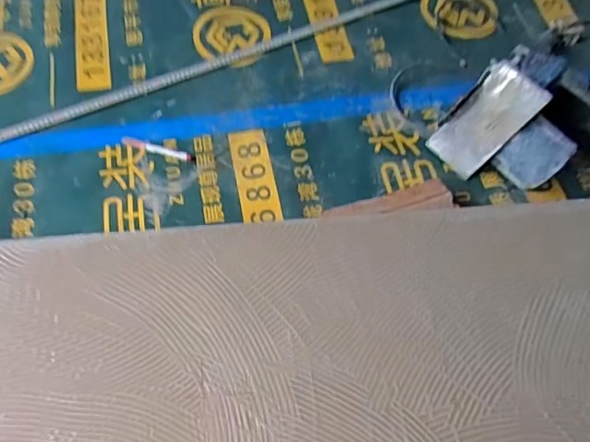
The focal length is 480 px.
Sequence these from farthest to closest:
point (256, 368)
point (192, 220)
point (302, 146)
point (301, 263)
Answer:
point (302, 146), point (192, 220), point (301, 263), point (256, 368)

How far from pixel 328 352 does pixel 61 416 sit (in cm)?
36.5

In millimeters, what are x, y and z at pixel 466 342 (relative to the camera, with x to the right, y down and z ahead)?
(228, 168, 685)

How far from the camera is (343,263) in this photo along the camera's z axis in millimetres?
733

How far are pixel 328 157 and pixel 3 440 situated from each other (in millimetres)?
671

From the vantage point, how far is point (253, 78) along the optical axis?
0.970 m

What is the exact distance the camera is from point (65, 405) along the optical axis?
573mm

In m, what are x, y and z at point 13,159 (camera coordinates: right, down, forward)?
(-0.505, -0.112, 0.812)

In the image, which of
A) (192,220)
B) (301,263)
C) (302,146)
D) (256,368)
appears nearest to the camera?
(256,368)

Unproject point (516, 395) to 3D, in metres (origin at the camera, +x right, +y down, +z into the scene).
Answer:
(0.283, 0.229, 0.656)

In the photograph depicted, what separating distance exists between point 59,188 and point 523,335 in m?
0.755

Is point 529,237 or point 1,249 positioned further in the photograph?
point 529,237

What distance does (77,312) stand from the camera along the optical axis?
2.078ft

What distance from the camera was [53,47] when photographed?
0.958 m

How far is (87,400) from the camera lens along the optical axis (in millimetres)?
580

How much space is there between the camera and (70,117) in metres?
0.884

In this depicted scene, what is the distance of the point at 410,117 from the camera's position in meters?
0.966

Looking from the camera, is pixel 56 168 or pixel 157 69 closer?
pixel 56 168

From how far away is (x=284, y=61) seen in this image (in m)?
1.005

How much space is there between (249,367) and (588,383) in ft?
1.445

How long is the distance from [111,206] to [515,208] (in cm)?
64.8

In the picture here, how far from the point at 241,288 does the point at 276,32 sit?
1.951 feet

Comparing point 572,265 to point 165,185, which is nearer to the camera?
point 572,265
